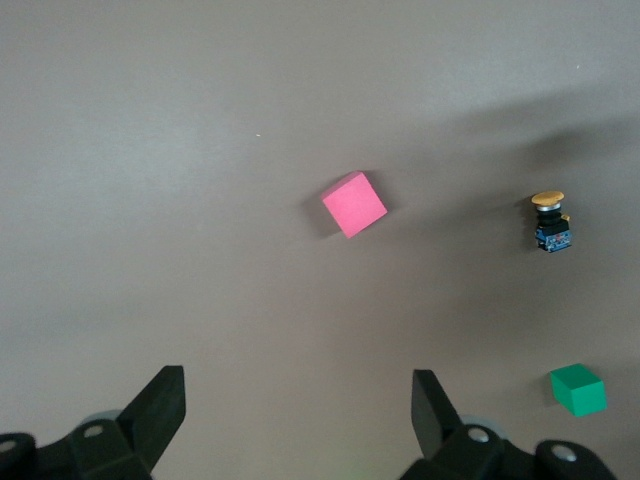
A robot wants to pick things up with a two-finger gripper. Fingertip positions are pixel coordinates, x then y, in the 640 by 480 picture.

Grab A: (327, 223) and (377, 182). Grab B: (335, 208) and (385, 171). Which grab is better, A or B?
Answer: A

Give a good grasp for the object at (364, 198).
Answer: [[326, 219], [377, 185]]

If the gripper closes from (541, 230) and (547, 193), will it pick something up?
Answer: No

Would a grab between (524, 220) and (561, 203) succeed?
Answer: Yes

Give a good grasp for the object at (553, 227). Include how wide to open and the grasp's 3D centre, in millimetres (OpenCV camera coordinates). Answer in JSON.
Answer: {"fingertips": [[526, 227], [567, 212]], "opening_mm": 63, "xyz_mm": [319, -35, 548]}

